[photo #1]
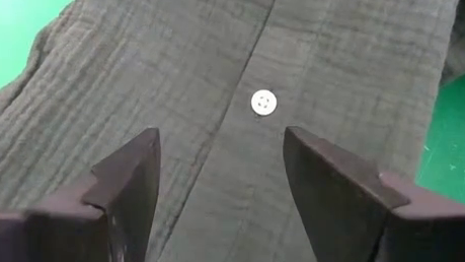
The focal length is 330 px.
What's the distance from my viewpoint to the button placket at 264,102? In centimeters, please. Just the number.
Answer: 14.2
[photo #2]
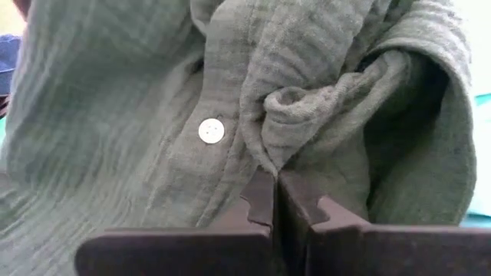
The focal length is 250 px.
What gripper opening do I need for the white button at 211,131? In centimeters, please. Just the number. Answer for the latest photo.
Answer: 1.2
